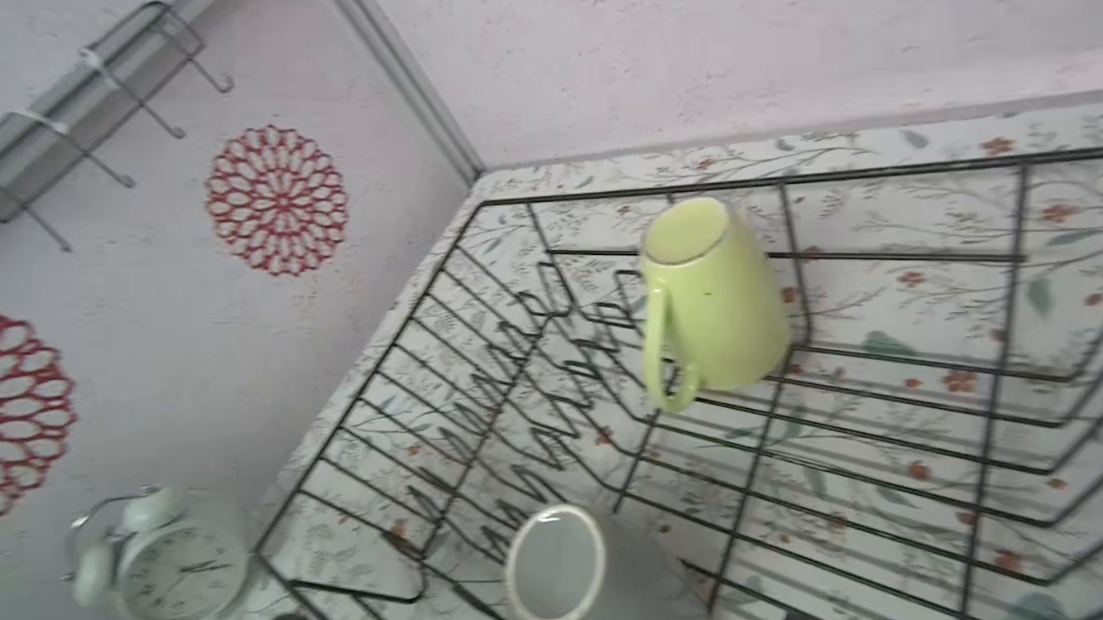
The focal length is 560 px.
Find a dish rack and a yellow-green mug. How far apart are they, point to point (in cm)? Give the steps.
Dish rack: at (937, 487), depth: about 31.0 cm
Yellow-green mug: at (716, 312), depth: about 33.5 cm
Offset across the image: about 14.8 cm
Depth offset = 33.5 - 31.0 = 2.5 cm
Distance = sqrt(offset across the image^2 + depth offset^2) = sqrt(14.8^2 + 2.5^2) = 15.0 cm
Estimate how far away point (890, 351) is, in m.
0.367
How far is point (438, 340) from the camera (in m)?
0.642
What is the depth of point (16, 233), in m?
0.521
